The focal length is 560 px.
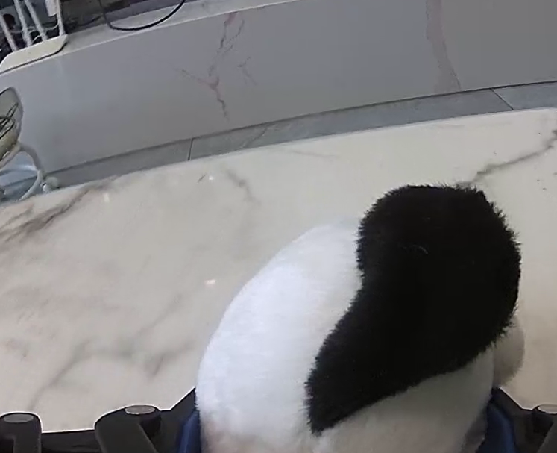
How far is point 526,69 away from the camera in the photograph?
4.282 ft

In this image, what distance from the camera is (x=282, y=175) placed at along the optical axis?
32.9cm

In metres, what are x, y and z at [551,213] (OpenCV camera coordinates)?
(0.135, -0.008, 0.253)

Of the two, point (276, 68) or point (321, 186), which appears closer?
point (321, 186)

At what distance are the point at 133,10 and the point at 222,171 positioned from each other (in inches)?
48.90

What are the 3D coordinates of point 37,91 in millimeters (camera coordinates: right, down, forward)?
(-607, -337, 1272)

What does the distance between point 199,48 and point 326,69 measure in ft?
1.000

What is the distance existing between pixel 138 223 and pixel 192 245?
0.159 ft

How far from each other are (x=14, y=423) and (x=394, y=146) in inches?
11.27

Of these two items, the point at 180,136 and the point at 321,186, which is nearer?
the point at 321,186

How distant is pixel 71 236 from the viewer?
1.052 feet

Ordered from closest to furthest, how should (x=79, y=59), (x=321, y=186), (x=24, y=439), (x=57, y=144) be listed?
(x=24, y=439) < (x=321, y=186) < (x=79, y=59) < (x=57, y=144)

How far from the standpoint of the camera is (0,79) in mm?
1247

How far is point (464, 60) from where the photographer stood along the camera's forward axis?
50.87 inches

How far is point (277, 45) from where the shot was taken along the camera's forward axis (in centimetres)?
125.7

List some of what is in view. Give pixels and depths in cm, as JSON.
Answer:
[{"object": "marble table", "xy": [48, 276], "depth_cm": 29.1}, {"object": "black-and-white plush toy", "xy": [369, 351], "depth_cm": 9.0}]

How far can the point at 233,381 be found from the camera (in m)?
0.104

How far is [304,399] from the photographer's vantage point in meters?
0.095
